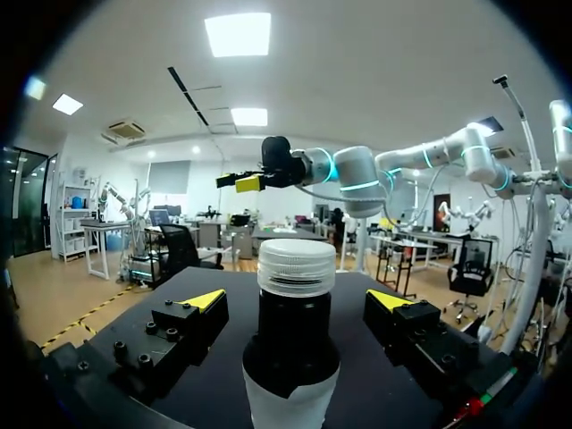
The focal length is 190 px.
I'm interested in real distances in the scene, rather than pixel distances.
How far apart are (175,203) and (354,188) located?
519.5 centimetres

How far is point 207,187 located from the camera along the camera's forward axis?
445.3 cm

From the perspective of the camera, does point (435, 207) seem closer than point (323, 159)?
No

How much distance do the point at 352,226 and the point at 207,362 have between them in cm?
405.1

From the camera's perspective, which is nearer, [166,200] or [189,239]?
[189,239]

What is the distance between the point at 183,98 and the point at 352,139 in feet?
9.943

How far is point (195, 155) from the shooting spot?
13.169 ft

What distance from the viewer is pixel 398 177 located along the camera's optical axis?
0.669m

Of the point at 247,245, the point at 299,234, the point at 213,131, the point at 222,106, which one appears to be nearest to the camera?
the point at 299,234

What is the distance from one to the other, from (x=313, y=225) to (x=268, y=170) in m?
4.271

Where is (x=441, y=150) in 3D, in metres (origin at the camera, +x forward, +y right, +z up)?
(0.472, 0.521, 0.243)

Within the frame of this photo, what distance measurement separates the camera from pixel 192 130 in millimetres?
2897

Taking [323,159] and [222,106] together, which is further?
[222,106]

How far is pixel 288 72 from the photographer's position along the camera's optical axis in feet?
5.160

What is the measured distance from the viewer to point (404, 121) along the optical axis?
2.293m

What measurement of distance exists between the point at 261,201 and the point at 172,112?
2929mm

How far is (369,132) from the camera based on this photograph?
292.2cm

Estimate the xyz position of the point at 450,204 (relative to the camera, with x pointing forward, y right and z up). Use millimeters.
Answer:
(4377, 4973, 505)

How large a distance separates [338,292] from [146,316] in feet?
1.625

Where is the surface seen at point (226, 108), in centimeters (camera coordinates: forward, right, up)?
(228.8, -94.7, 162.1)

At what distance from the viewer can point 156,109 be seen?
6.261ft

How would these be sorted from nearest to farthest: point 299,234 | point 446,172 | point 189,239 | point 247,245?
point 189,239
point 299,234
point 247,245
point 446,172

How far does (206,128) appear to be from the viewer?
9.427 ft
